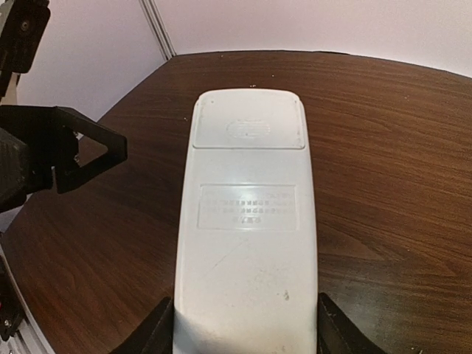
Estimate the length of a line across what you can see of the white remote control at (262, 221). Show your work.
Real span ≈ 5.1 cm
Edges: (180, 221), (315, 221)
Span in the image = 315 − 180 = 135 px
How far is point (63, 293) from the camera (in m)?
0.249
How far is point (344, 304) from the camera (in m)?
0.183
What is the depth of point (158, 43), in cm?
70.6
